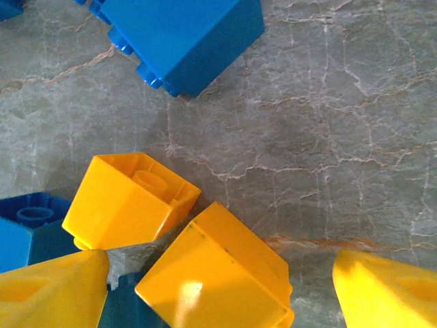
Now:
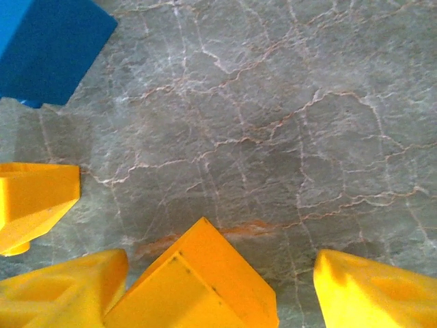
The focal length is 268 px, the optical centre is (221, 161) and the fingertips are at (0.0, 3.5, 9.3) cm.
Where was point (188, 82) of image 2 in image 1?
[324, 97]
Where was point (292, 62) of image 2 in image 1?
[435, 95]
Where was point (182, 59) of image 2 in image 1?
[322, 75]
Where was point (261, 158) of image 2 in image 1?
[383, 181]
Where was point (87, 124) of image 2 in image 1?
[214, 119]
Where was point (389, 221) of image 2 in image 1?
out of view
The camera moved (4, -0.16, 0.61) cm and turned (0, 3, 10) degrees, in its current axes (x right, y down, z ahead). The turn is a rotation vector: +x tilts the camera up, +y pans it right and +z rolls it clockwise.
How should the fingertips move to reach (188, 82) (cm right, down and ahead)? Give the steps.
Same point in image 1: (324, 97)
Lens distortion: small
Corrected for the turn = (324, 97) rotated by (0, -3, -10) degrees = (296, 83)
Shift in x = 296 - 188 = 108 px
Pixels from centre = 296 - 221 = 75 px
Depth = (focal length · move right - pixels from centre · move ahead) / shift = (268 · 4 - 75 · 0.61) / 108 = (1072 - 45.75) / 108 = 1026.25 / 108 = 9.5 cm
Right of the camera = (x - centre x) · depth / focal length = (188 - 221) · 9.5 / 268 = -1.2 cm
Down from the camera = (y - centre y) · depth / focal length = (82 - 161) · 9.5 / 268 = -2.8 cm
From the fingertips = (right, down, depth) - fingertips = (-1.2, -2.8, 9.5) - (0.0, 3.5, 9.3) = (-1.2, -6.3, 0.2) cm
Between the fingers? no
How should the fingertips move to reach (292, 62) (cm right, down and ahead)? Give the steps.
Same point in image 1: (435, 95)
Lens distortion: small
Corrected for the turn = (435, 95) rotated by (0, -3, -10) degrees = (399, 64)
Shift in x = 399 - 292 = 107 px
Pixels from centre = 399 - 221 = 178 px
Depth = (focal length · move right - pixels from centre · move ahead) / shift = (268 · 4 - 178 · 0.61) / 107 = (1072 - 108.58) / 107 = 963.42 / 107 = 9.0 cm
Right of the camera = (x - centre x) · depth / focal length = (292 - 221) · 9.0 / 268 = 2.4 cm
Down from the camera = (y - centre y) · depth / focal length = (62 - 161) · 9.0 / 268 = -3.3 cm
From the fingertips = (right, down, depth) - fingertips = (2.4, -3.3, 9.0) - (0.0, 3.5, 9.3) = (2.4, -6.8, -0.3) cm
Between the fingers? no
